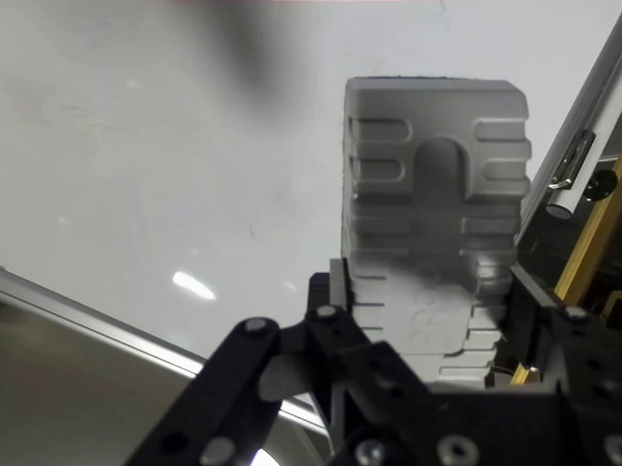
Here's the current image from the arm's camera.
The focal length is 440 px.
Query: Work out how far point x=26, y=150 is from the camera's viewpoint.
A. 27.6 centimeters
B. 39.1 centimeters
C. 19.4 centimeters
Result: B. 39.1 centimeters
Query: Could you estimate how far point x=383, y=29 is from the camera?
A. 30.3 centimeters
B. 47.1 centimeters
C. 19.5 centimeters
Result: B. 47.1 centimeters
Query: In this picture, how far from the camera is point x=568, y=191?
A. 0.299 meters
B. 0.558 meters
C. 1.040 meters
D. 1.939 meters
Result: B. 0.558 meters
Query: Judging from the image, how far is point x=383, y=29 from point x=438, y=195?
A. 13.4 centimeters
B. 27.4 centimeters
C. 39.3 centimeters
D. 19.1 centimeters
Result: C. 39.3 centimeters
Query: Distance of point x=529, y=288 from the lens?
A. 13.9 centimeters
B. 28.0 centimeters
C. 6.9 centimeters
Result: A. 13.9 centimeters
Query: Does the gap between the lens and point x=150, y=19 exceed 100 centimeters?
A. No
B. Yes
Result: A. No
